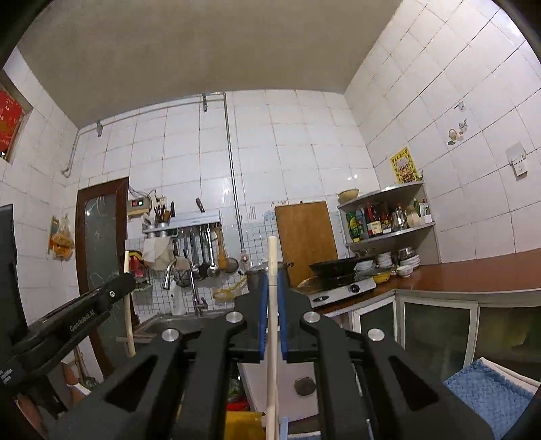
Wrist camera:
- point 209,94 z distance from camera: 1.7 m
- excess range of point 135,173 relative to point 401,223: 0.2 m
- point 386,176 depth: 1.7 m
- dist point 305,269 to point 250,212: 0.6 m
- depth reading for point 305,269: 1.5 m
- point 311,239 observed depth: 1.6 m
